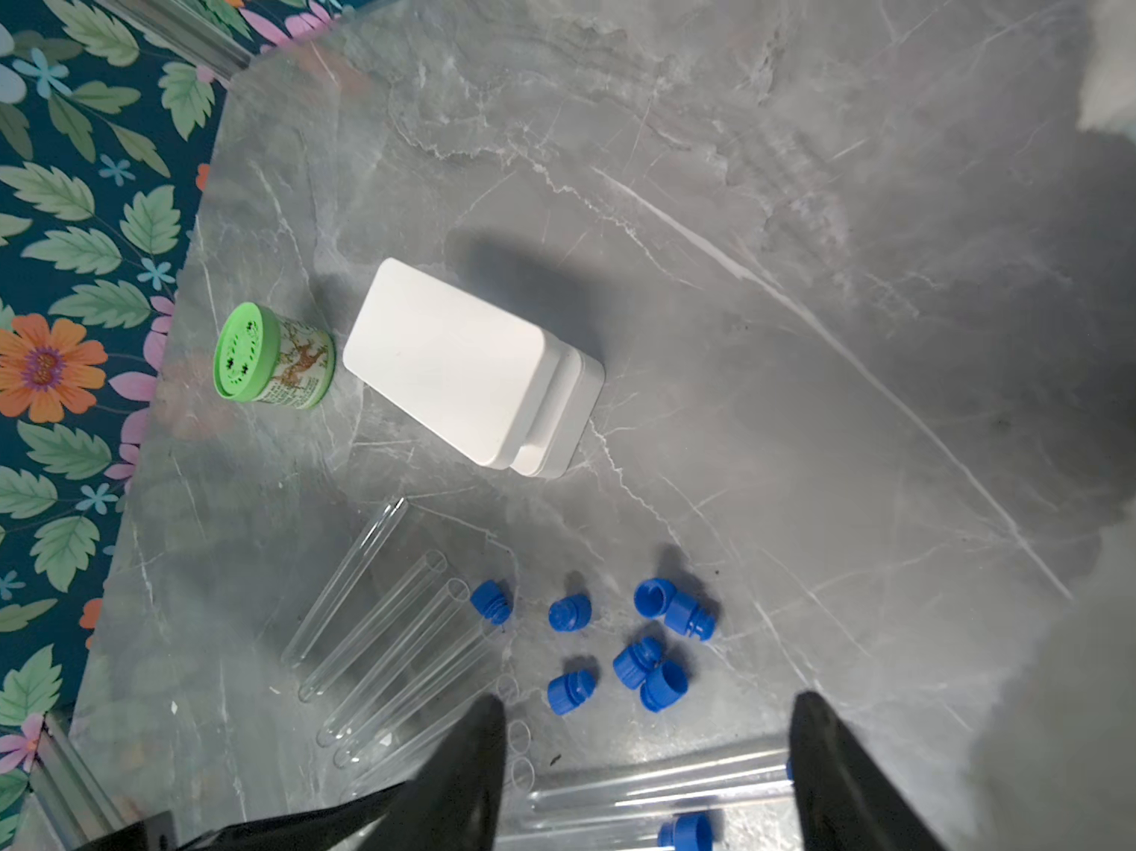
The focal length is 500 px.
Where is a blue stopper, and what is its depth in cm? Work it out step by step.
Pixel: (641, 656)
Edges: (620, 679), (656, 639)
Size in the image = sqrt((656 - 620)**2 + (679 - 639)**2) = 54 px
Real size ~ 2.3 cm
Distance from the camera = focal length * real size / size in the image = 500 * 2.3 / 54 = 21.3 cm
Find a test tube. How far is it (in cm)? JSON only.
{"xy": [368, 545], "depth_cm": 34.2}
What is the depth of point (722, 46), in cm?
26.9
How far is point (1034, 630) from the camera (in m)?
0.170
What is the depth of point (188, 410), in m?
0.509
